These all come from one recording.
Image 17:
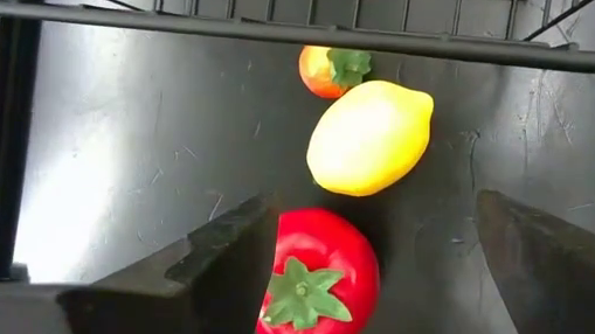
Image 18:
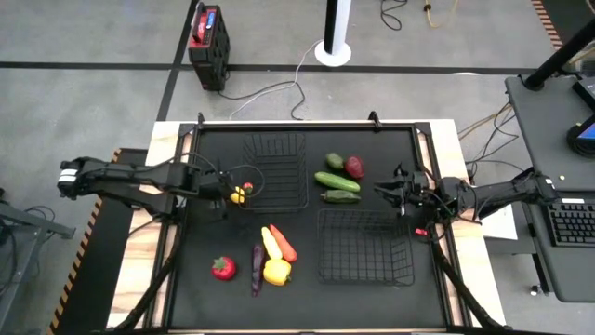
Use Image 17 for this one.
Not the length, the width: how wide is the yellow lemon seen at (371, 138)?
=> Approximately 5.3 cm.
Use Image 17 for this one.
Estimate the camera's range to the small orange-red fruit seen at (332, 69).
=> Approximately 19.1 cm.
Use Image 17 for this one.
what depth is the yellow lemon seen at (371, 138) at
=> Approximately 17.4 cm.
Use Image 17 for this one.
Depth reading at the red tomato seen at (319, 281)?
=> Approximately 16.5 cm.
